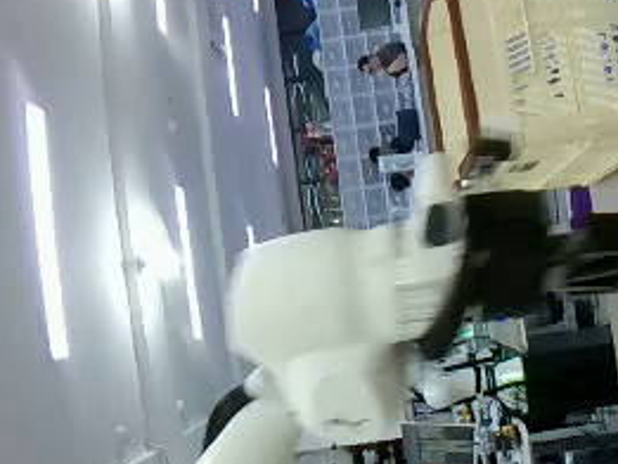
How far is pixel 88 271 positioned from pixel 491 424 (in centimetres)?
178.0

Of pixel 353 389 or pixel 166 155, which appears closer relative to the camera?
pixel 353 389

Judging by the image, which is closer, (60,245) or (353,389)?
(353,389)

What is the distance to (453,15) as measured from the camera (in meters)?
0.787

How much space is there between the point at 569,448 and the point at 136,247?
220.1 cm

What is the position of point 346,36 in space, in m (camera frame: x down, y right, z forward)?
(-1.309, 0.234, 5.620)

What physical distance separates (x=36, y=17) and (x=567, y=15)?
9.765 feet

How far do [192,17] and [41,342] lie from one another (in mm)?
2766

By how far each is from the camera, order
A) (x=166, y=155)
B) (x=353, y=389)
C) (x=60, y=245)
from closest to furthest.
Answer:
(x=353, y=389) < (x=60, y=245) < (x=166, y=155)

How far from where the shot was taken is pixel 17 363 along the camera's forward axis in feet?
9.060

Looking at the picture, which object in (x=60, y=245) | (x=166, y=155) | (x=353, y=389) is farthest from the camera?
(x=166, y=155)

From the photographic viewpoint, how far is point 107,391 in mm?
3374

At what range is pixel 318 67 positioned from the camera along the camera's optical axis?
5721mm

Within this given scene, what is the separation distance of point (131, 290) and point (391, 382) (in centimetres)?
334.0

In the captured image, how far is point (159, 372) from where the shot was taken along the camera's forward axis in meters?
3.940

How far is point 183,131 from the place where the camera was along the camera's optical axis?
4.837 meters

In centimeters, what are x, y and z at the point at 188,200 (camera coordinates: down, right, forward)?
(-18.6, -68.4, 480.6)

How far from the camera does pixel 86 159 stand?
359.6 cm

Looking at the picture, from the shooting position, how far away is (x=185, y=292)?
450.1 cm

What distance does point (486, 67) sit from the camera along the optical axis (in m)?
0.774

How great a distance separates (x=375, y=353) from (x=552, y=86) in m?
0.337

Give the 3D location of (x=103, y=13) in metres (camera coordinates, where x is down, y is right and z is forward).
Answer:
(-1.069, -1.010, 4.000)
